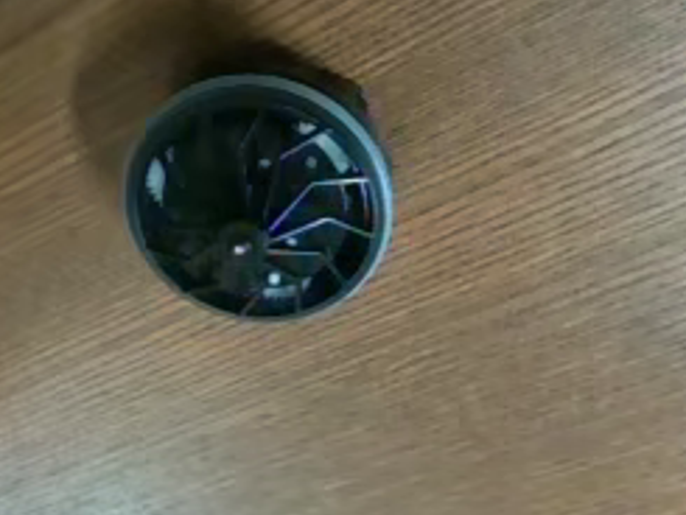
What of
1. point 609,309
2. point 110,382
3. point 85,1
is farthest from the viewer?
point 110,382

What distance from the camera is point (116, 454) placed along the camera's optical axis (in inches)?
9.42

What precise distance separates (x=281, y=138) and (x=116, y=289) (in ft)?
0.230

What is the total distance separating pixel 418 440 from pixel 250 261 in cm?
7.9

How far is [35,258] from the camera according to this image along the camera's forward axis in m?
0.212

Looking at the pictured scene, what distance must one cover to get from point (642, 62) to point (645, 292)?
0.172 feet

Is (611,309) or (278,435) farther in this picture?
(278,435)

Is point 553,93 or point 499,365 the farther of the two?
point 499,365

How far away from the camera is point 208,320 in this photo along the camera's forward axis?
0.710 feet

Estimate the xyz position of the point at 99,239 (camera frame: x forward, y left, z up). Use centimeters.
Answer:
(20.8, 5.6, 0.4)

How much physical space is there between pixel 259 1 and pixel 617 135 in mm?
77

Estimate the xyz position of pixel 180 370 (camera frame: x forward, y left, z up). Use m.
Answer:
(0.224, 0.040, -0.028)

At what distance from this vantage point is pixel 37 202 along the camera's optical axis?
20.5 cm

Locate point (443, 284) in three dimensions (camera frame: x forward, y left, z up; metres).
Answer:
(0.206, -0.023, -0.006)

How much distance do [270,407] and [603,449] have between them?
82 mm

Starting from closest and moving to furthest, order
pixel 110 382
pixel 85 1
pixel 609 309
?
pixel 85 1 < pixel 609 309 < pixel 110 382

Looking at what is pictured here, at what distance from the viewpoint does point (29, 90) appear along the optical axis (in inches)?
7.55

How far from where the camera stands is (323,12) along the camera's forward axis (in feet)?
0.585

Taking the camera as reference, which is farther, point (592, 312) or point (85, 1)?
point (592, 312)

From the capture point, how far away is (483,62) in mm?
181

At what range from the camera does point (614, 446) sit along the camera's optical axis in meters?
0.224

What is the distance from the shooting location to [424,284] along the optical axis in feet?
0.677

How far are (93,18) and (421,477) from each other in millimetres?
136
